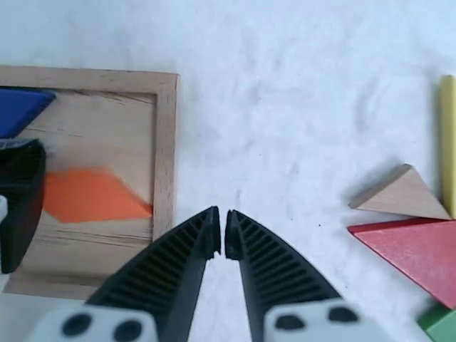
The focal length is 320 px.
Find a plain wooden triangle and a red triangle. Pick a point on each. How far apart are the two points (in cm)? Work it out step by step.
Plain wooden triangle: at (403, 196), depth ~ 15.1 cm
Red triangle: at (421, 249), depth ~ 15.6 cm
Offset in the image plane ~ 2.9 cm
Depth offset = 15.6 - 15.1 = 0.5 cm
Straight-line distance = sqrt(offset in the image plane**2 + depth offset**2) = sqrt(2.9**2 + 0.5**2) = 2.9 cm
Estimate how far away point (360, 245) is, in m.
0.17
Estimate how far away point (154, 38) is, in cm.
15.4
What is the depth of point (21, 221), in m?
0.13
